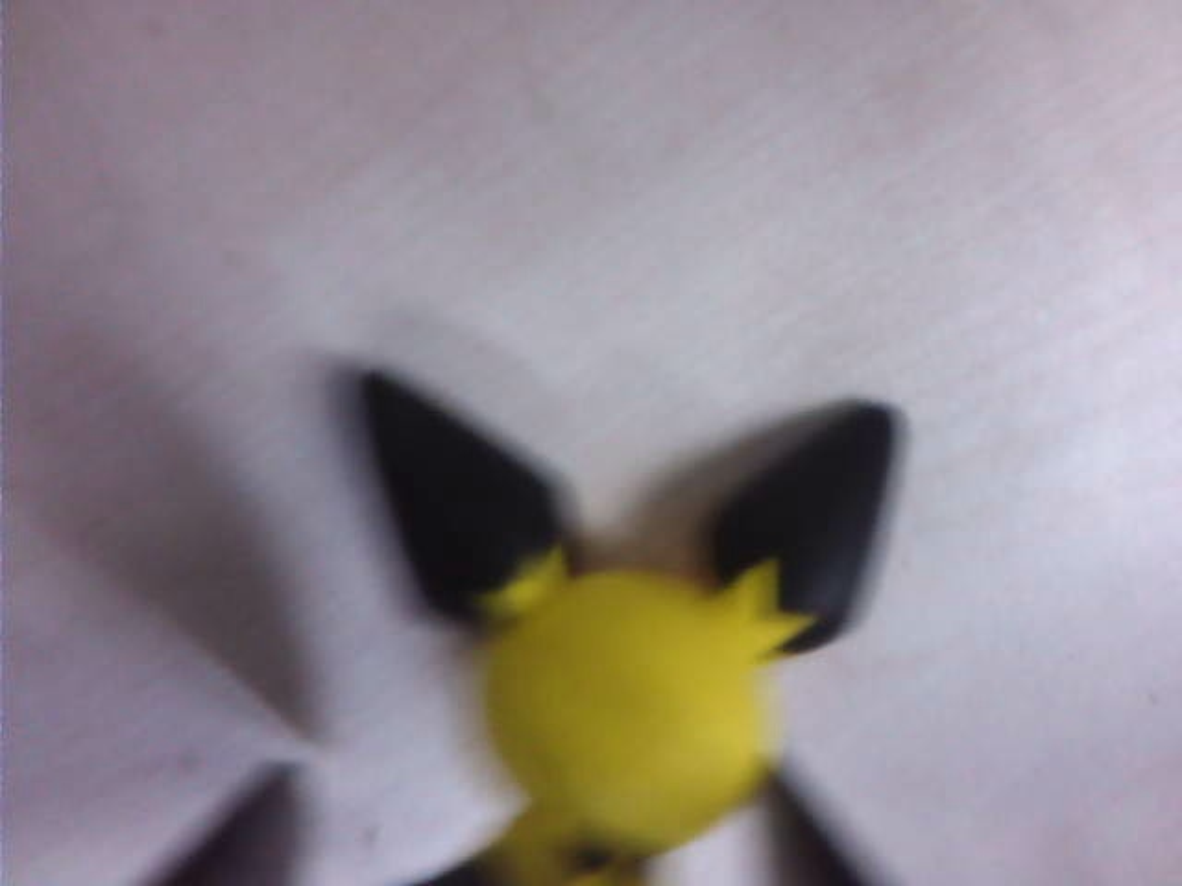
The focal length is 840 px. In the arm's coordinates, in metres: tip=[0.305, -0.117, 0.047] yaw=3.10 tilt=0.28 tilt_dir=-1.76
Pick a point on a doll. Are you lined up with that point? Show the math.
Doll: at (628, 709)
Spot straight below the gripper: (524, 780)
Offset right in the image ≈ 0.010 m
Offset up in the image ≈ 0.014 m
Image right, in the arm's axes = (cos(yaw), sin(yaw)) = (cos(3.10), sin(3.10)) = (-0.999, 0.042)
Image up, in the arm's axes = (-sin(yaw), cos(yaw)) = (-0.042, -0.999)
Move = offset right × image right + offset up × image up = 0.010 × (-0.999, 0.042) + 0.014 × (-0.042, -0.999) = (-0.011, -0.014) m
Goal = tip + move = (0.305, -0.117) + (-0.011, -0.014) = (0.294, -0.131) m
Distance to move = √((-0.011)² + (-0.014)²) = 0.018 m
Lined up (within 0.02 m)? 0.018 < 0.02, so yes
